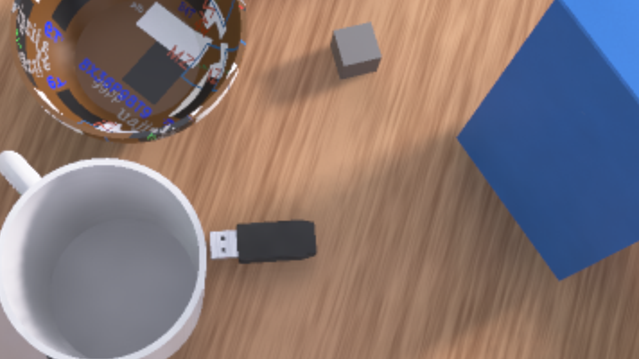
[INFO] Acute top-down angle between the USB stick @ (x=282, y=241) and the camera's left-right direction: 5°
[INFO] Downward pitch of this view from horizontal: 75°
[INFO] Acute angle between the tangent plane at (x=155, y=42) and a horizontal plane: 0°
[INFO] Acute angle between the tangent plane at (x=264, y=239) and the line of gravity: 90°
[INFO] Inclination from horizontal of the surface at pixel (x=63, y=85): 49°
